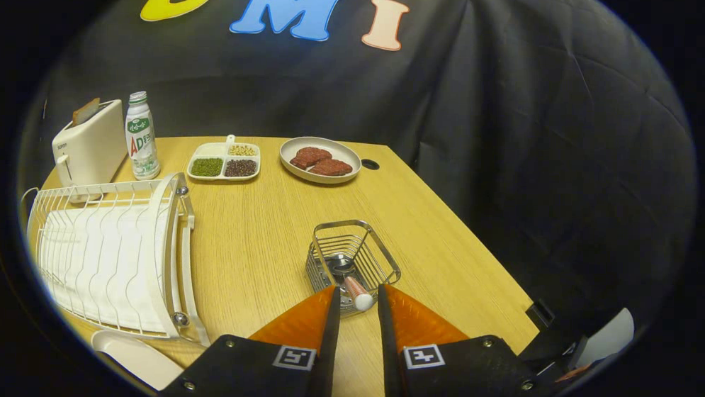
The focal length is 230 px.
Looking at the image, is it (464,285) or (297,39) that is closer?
(464,285)

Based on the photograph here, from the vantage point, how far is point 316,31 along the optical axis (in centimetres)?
53.9

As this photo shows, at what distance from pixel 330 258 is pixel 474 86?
0.924 m

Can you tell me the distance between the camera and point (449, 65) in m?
0.784

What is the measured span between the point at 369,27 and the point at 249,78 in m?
0.452

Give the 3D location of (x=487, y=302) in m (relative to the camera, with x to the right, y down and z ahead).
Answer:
(0.237, 0.212, 0.320)

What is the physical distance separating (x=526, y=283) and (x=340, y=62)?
1.192 metres

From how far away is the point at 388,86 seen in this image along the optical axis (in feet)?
2.588

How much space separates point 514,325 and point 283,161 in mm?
602

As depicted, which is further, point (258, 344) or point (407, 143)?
point (407, 143)

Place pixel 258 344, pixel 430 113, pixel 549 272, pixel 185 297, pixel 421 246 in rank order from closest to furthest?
pixel 258 344
pixel 185 297
pixel 421 246
pixel 549 272
pixel 430 113

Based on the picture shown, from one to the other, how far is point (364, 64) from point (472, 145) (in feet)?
1.836

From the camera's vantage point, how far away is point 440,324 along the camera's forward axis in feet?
0.288

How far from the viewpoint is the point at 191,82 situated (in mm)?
473

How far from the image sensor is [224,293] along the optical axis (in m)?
0.239

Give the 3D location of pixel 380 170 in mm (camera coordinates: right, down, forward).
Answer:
(78, -88, 631)

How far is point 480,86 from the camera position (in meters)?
0.736

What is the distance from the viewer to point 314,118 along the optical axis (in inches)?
30.16

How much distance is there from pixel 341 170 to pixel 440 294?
36.5 centimetres

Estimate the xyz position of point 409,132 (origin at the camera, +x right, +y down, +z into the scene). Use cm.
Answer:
(25.2, -33.7, 97.9)

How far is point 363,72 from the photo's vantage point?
713 millimetres

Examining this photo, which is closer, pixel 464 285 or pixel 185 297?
pixel 185 297

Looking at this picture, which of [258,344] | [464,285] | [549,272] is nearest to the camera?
[258,344]
